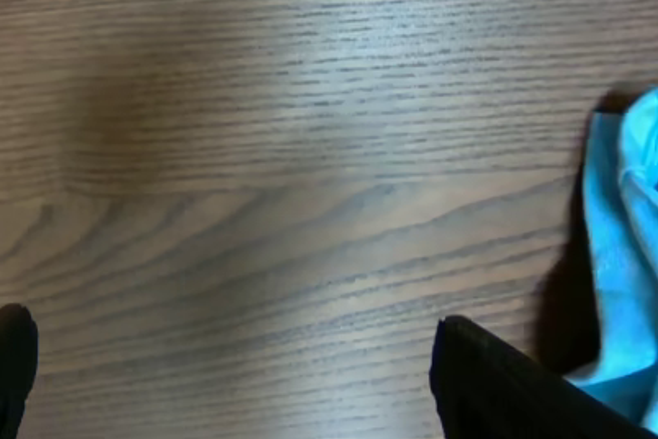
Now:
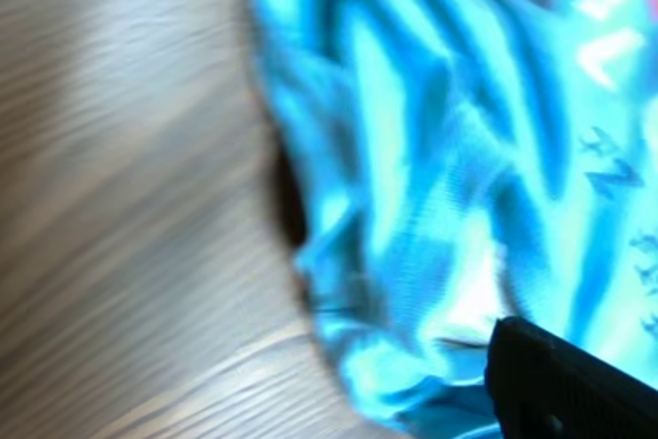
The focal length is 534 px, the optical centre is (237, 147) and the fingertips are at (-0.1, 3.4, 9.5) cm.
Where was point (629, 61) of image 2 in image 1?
out of view
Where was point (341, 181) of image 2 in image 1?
[651, 333]
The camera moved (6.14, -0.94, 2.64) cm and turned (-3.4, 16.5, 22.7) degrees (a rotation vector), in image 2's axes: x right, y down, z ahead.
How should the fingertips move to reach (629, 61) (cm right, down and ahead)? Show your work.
Same point in image 1: out of view, so can't triangulate
Estimated depth ≈ 23.0 cm
Right of the camera ≈ 17.1 cm
Down from the camera ≈ -3.8 cm
From the fingertips = (right, down, depth) − fingertips = (17.1, -3.8, 23.0) − (-0.1, 3.4, 9.5) = (17.2, -7.2, 13.5) cm
Between the fingers? no
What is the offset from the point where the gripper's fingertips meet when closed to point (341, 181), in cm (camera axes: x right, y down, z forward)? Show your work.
Same point in image 1: (651, 333)
Lens distortion: small
With the camera's turn undone = (651, 333) rotated by (3.4, -16.5, -22.7) degrees = (471, 155)
Shift in x = 471 − 341 = 130 px
Pixels from centre = 471 − 237 = 234 px
Depth = (focal length × move right − pixels from centre × move ahead) / shift = (534 × 6.14 − 234 × 2.64) / 130 = (3278.76 − 617.76) / 130 = 2661 / 130 = 20.5 cm
Right of the camera = (x − centre x) × depth / focal length = (341 − 237) × 20.5 / 534 = 4.0 cm
Down from the camera = (y − centre y) × depth / focal length = (181 − 147) × 20.5 / 534 = 1.3 cm
From the fingertips = (right, down, depth) − fingertips = (4.0, 1.3, 20.5) − (-0.1, 3.4, 9.5) = (4.1, -2.1, 11.0) cm
Between the fingers? no
